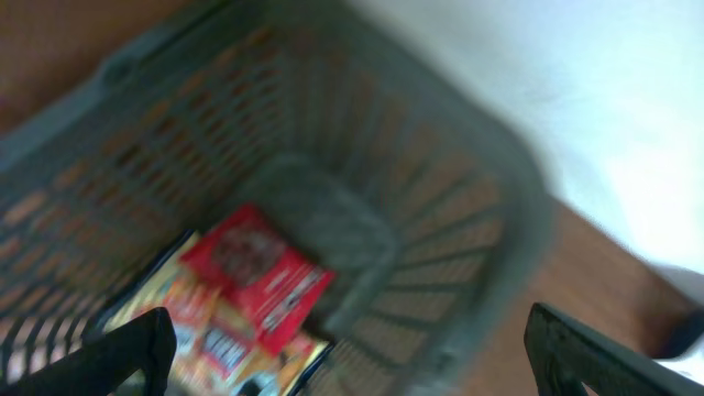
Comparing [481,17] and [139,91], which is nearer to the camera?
[139,91]

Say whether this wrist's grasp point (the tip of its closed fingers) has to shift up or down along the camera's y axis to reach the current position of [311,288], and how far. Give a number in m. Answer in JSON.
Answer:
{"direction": "down", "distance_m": 0.071}

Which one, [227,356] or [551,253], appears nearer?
[227,356]

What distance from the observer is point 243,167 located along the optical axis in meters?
0.44

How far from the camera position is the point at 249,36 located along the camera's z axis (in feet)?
0.93

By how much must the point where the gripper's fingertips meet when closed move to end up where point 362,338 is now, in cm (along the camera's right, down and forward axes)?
(1.0, 11.3, 28.3)

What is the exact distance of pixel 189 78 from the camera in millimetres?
268

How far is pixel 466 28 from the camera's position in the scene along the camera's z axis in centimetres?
46.3

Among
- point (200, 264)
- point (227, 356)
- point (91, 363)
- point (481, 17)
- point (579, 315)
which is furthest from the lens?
point (579, 315)

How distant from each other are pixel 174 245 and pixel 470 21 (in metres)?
0.46

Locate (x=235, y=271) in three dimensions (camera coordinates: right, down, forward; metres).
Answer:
(-0.136, 0.083, 0.412)

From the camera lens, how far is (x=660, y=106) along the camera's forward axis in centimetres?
37.6

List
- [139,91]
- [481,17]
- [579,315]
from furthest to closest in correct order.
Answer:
[579,315]
[481,17]
[139,91]

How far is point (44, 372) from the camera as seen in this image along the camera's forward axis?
6.5 centimetres

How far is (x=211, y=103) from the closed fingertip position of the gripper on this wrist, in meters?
0.28

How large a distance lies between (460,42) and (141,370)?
0.52 meters

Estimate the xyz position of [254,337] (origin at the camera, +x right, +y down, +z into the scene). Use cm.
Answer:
(-10.9, 15.2, 39.2)

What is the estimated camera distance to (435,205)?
0.42 metres

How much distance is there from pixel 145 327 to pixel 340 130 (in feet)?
1.33

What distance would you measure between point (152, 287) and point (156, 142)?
195 millimetres

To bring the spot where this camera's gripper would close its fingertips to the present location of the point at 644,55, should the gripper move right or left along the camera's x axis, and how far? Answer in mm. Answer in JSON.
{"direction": "right", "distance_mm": 290}

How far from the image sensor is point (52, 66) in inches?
18.77

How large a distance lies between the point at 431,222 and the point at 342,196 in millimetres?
131

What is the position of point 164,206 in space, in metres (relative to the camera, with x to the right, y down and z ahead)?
(-0.198, 0.007, 0.371)

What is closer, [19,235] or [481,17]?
[19,235]

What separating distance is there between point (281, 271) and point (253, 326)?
6.7 centimetres

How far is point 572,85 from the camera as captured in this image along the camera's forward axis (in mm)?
424
